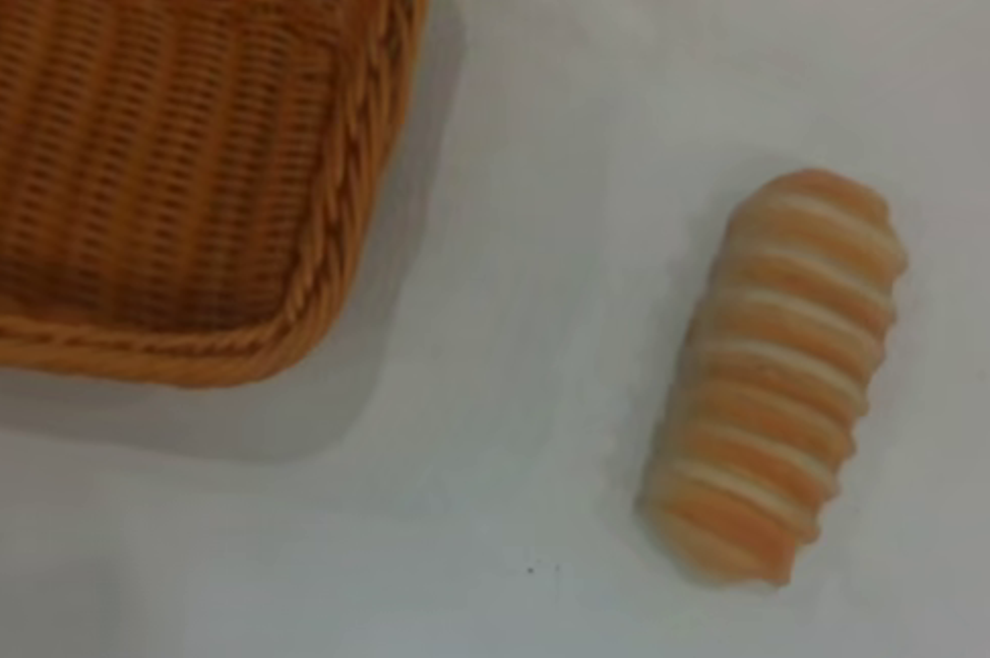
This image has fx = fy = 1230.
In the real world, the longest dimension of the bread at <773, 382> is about 0.15 metres.
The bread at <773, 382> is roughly 0.06 metres across.
